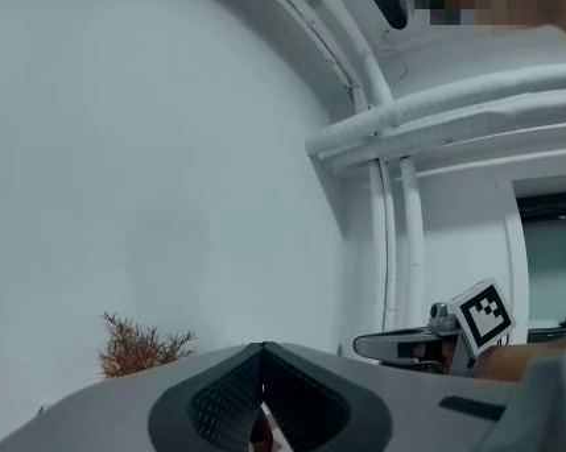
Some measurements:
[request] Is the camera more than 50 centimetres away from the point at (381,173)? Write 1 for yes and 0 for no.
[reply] 1
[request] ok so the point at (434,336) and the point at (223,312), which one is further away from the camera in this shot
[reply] It's the point at (223,312).
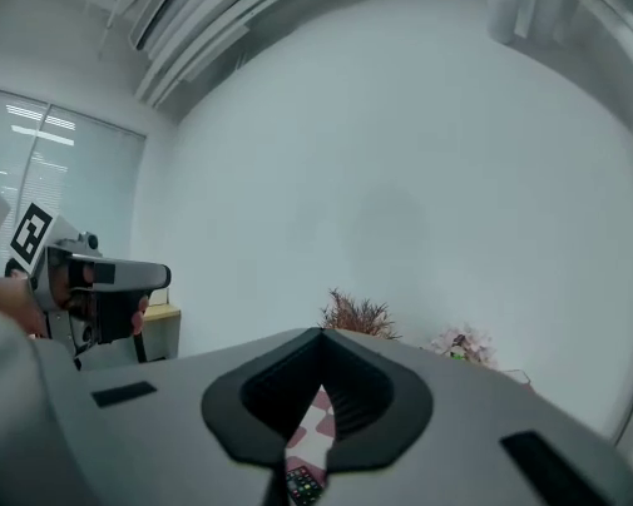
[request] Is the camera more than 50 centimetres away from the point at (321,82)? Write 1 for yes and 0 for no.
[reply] 1
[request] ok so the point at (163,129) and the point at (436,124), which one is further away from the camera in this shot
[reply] It's the point at (163,129).
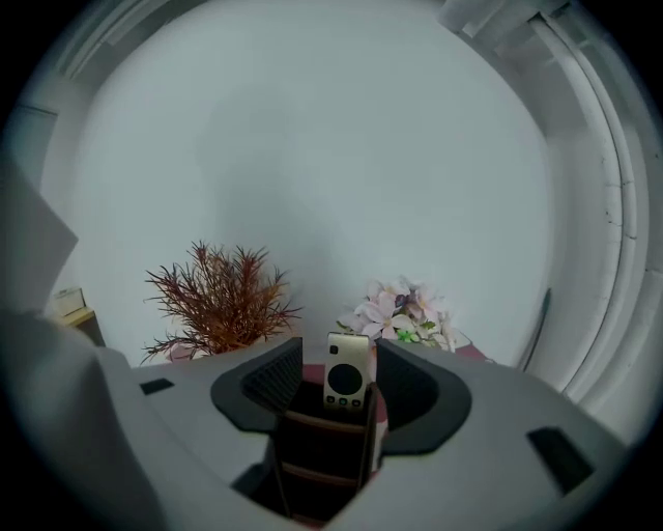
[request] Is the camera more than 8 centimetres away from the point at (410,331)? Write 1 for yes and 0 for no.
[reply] 1
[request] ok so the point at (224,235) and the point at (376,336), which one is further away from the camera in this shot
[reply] It's the point at (224,235).
